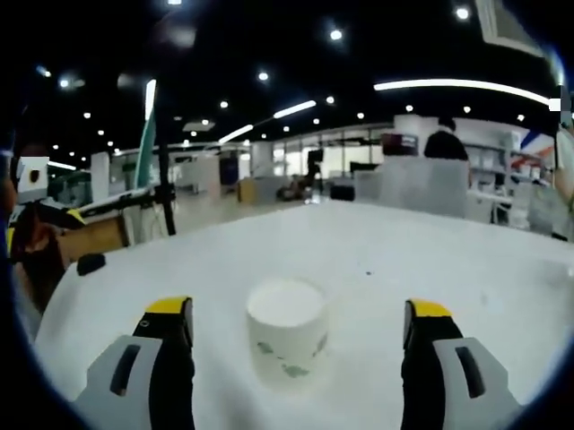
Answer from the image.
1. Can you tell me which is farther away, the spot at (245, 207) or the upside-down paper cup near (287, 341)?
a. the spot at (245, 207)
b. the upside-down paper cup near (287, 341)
a.
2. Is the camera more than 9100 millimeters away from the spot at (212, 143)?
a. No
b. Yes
a.
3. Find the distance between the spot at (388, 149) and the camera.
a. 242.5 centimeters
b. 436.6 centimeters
a.
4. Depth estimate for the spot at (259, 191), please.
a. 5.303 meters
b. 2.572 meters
a.
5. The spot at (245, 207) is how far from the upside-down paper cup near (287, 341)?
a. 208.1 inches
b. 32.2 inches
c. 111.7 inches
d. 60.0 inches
a.
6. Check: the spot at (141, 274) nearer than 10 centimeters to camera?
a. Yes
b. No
b.
